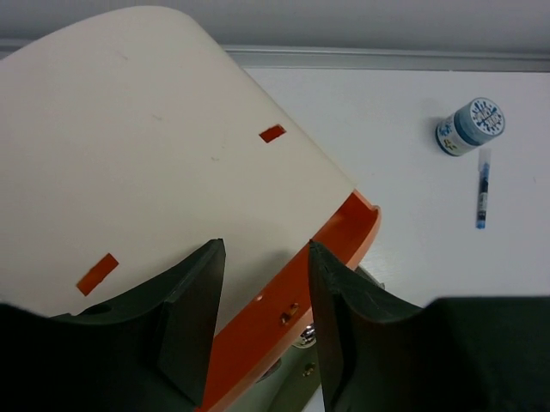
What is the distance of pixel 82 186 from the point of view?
0.15 meters

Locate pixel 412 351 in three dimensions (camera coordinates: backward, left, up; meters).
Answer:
(-0.044, -0.018, -0.019)

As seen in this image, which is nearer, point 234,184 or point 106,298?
point 106,298

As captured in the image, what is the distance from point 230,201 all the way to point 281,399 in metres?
0.28

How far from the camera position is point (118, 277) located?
0.14 m

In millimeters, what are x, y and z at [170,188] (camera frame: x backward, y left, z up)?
(-157, 50, 8)

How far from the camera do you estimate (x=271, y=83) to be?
1.581 ft

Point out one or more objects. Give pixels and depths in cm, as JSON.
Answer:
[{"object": "blue pen", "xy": [481, 188], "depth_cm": 53.0}, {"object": "tub", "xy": [470, 125], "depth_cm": 47.6}]

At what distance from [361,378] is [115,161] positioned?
13.7cm

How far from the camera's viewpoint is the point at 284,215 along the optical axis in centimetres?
16.9

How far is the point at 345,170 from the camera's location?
47.6cm

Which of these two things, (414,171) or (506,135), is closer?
(414,171)

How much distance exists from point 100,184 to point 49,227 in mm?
26

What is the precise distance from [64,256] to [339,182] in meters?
0.14

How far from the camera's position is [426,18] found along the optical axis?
54.0 centimetres

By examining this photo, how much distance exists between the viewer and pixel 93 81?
0.524 ft

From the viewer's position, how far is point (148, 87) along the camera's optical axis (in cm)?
16.7

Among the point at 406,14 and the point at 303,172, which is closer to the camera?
the point at 303,172
